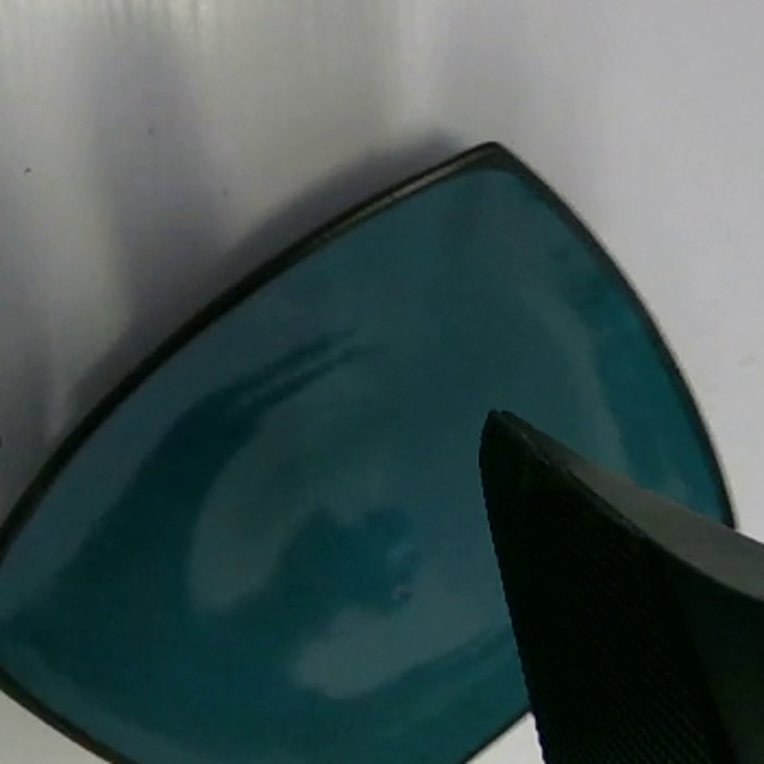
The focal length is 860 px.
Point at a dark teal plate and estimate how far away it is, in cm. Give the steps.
Location: (238, 588)
Opposite edges: (104, 754), (617, 272)
Apparent size = sqrt((617 - 104)^2 + (754 - 272)^2) = 704 px
True size: about 18.3 cm
Distance = focal length * true size / apparent size = 860 * 18.3 / 704 = 22.4 cm
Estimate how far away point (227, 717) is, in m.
0.237
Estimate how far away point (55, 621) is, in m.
0.205
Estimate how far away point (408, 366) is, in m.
0.207
